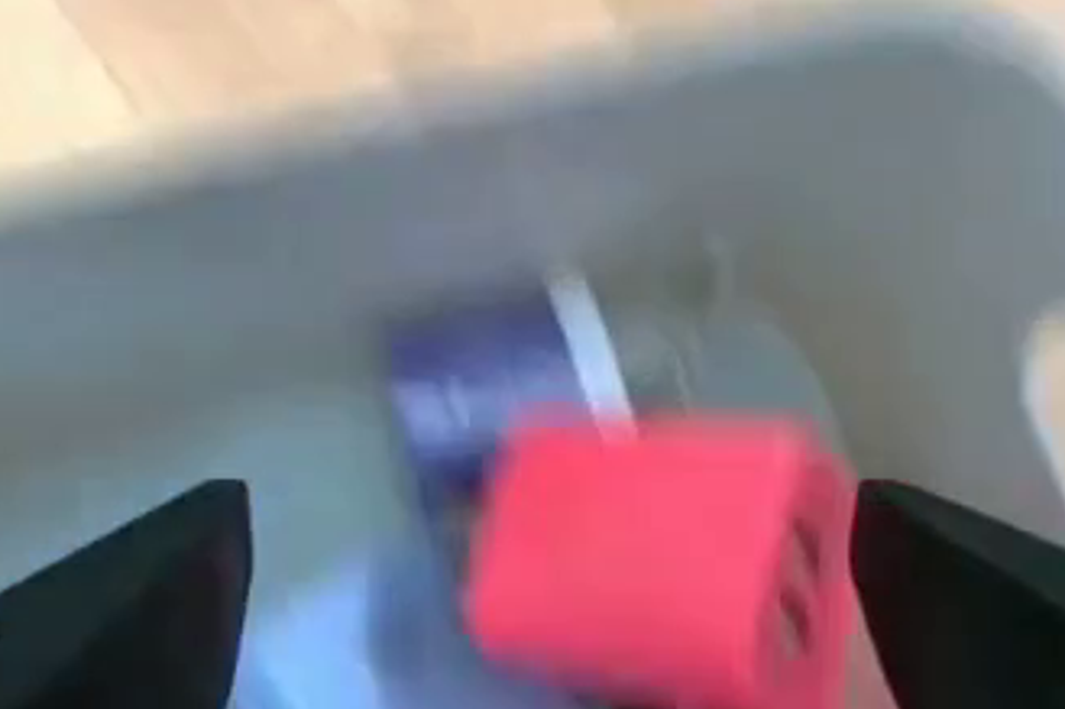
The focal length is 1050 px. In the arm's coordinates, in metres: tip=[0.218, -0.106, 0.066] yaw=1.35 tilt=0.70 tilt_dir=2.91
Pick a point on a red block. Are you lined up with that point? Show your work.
Red block: at (658, 568)
Where the gripper would land if it went straight down: (536, 547)
Gap right in the picture ≈ 0.014 m
Gap up in the picture ≈ -0.003 m
Picture right, in the arm's axes = (cos(yaw), sin(yaw)) = (cos(1.35), sin(1.35)) = (0.219, 0.976)
Picture up, in the arm's axes = (-sin(yaw), cos(yaw)) = (-0.976, 0.219)
Move = gap right × picture right + gap up × picture up = 0.014 × (0.219, 0.976) + (-0.003) × (-0.976, 0.219) = (0.006, 0.013) m
New position = tip + move = (0.218, -0.106) + (0.006, 0.013) = (0.224, -0.093) m
Distance to move = √(0.006² + 0.013²) = 0.014 m
Lined up (within 0.02 m)? 0.014 < 0.02, so yes
